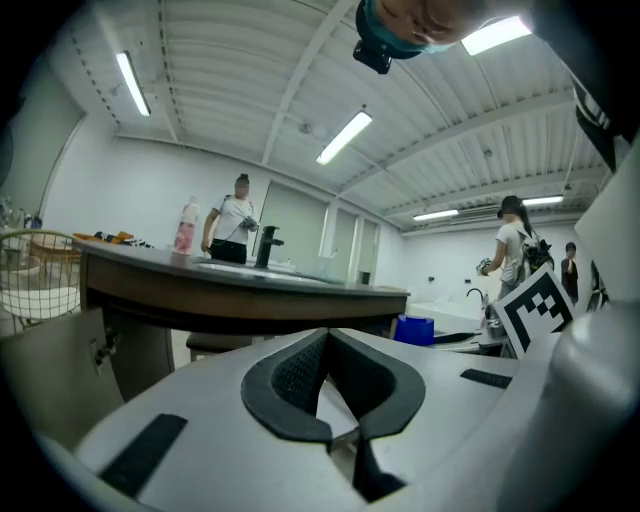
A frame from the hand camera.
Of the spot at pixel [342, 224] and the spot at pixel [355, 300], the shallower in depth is the spot at pixel [355, 300].
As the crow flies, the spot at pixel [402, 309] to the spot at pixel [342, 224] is 3694 mm.
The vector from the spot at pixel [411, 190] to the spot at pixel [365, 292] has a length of 3700 mm.
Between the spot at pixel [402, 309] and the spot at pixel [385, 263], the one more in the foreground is the spot at pixel [402, 309].
